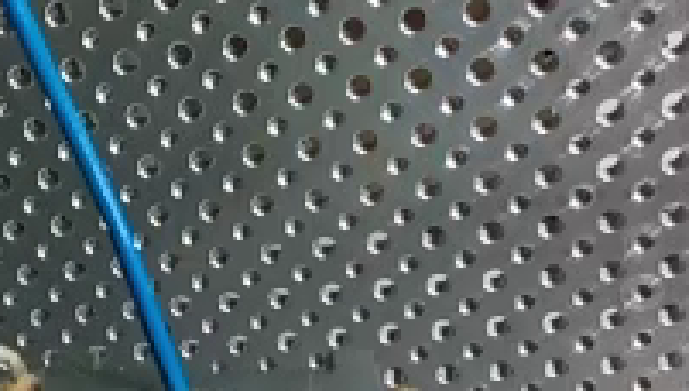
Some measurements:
Estimate how far from the lens the point at [474, 29] is. Reply in plain English.
The point at [474, 29] is at a depth of 13.9 inches.
Find the distance between the point at [539, 128] and the camera. Reply in plain English.
In camera coordinates, the point at [539, 128] has a depth of 14.5 inches.
Where along the depth axis is the point at [416, 114], counting from the camera? Reply in plain English.
The depth at the point at [416, 114] is 14.4 inches.
how far away is the point at [673, 255] from the camera in this shot
Reply in plain English.
The estimated depth of the point at [673, 255] from the camera is 15.2 inches.
I want to know how far the point at [629, 142] is from the camera. Reply in plain English.
The camera sees the point at [629, 142] at a depth of 14.5 inches.
